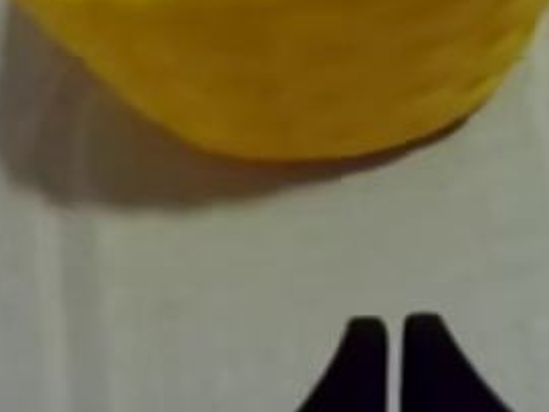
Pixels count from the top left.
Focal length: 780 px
please estimate depth for the point at x=547, y=166
Tell me briefly. About 264 mm.
I'd like the distance from the camera to the point at x=39, y=356. Tell me briefly. It's roughly 264 mm from the lens.
Give me the range from the camera to the point at x=285, y=97. Tell me briefly. 225 mm from the camera.
If I drew a straight line from the point at x=285, y=97 to the point at x=132, y=378, how long would it be? Tell me briefly. About 107 mm.
What's the depth to the point at x=487, y=63? Tell me briefly. Its depth is about 234 mm.
Estimate the distance between the camera and the point at x=273, y=332. Tell me briefly. The depth is 254 mm.
Tell me the distance from the viewpoint to the point at x=132, y=378. Tell me briefly. The depth is 255 mm.
